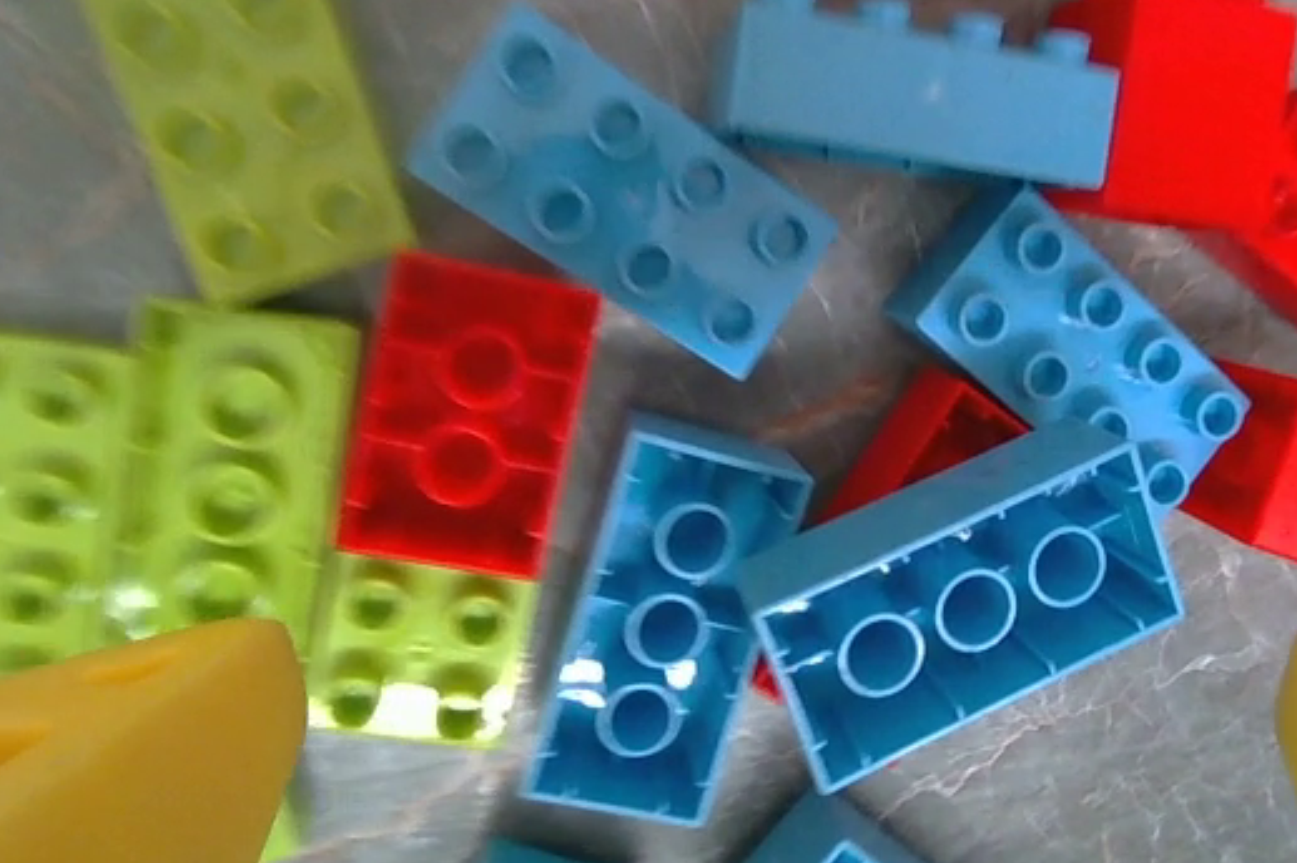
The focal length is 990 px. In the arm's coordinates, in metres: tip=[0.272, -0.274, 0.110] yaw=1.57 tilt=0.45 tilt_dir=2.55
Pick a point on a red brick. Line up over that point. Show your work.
Red brick: pixel (475, 410)
Spot straight below the gripper: (678, 481)
Offset right in the image ≈ -0.032 m
Offset up in the image ≈ 0.015 m
Image right, in the arm's axes = (cos(yaw), sin(yaw)) = (cos(1.57), sin(1.57)) = (0.001, 1.000)
Image up, in the arm's axes = (-sin(yaw), cos(yaw)) = (-1.000, 0.001)
Move = offset right · image right + offset up · image up = -0.032 · (0.001, 1.000) + 0.015 · (-1.000, 0.001) = (-0.015, -0.032) m
New position = tip + move = (0.272, -0.274) + (-0.015, -0.032) = (0.257, -0.306) m
Distance to move = √((-0.015)² + (-0.032)²) = 0.035 m
Lined up before moving (within 0.02 m)? 0.035 ≥ 0.02, so no
